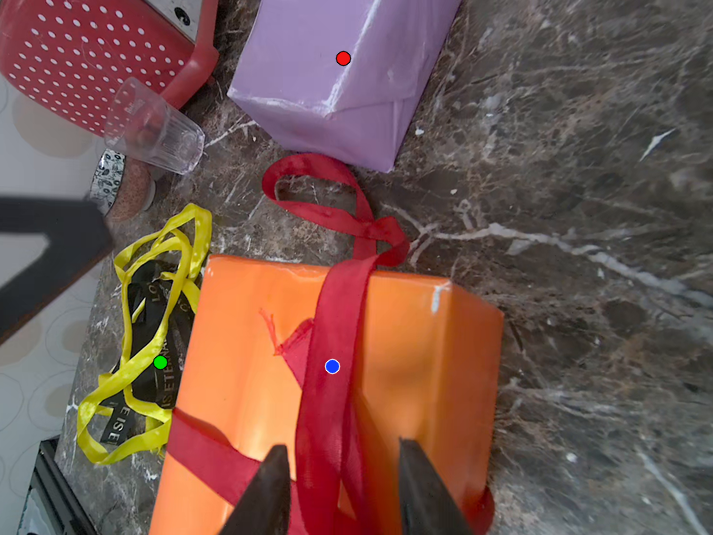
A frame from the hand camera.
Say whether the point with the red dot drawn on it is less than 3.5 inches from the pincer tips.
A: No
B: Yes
A: No

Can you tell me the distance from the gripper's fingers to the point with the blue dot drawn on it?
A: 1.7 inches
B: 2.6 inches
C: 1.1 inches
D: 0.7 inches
C: 1.1 inches

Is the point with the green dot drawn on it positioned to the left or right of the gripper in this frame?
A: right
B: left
B: left

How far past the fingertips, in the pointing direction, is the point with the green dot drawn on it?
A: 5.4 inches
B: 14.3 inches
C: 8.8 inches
C: 8.8 inches

